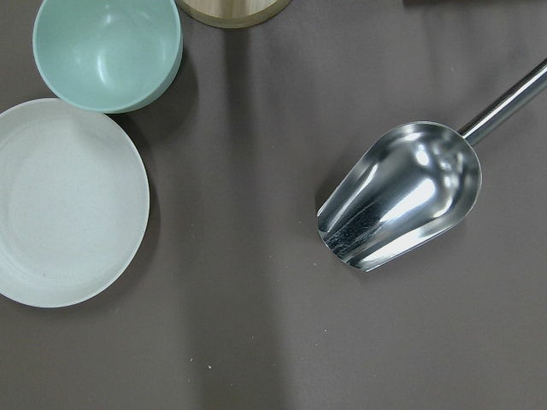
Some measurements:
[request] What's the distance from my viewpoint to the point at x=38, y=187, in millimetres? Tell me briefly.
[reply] The point at x=38, y=187 sits about 401 mm away.
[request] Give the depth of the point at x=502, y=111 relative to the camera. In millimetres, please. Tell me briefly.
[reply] 320 mm or so.
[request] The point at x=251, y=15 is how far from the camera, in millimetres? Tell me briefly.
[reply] 380 mm.
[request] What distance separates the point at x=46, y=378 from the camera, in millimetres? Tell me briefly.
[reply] Its depth is about 397 mm.
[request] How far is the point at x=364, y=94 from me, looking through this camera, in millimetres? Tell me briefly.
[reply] 377 mm or so.
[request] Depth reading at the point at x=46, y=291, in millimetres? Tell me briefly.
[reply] The point at x=46, y=291 sits about 387 mm away.
